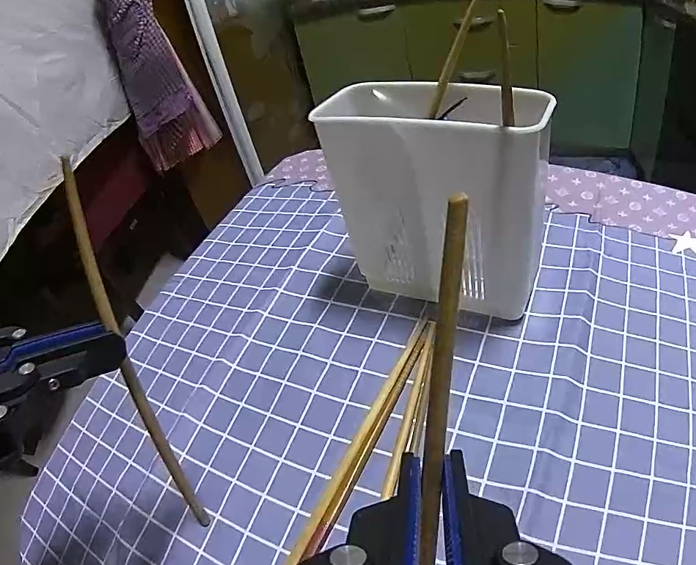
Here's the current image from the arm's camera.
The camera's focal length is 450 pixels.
1. Give the 3D distance separating the surface at (281, 194) and the surface at (226, 147). [metres]
That's roughly 0.93 meters.
2. Check if the surface at (190, 215) is closer to camera than the surface at (281, 194). (yes/no)
no
3. In the actual world, the surface at (97, 228) is how far from the surface at (190, 215)? [metres]
Just about 0.43 meters.
4. ok so the surface at (146, 154) and the surface at (491, 242), which one is further away from the camera in this shot
That would be the surface at (146, 154).
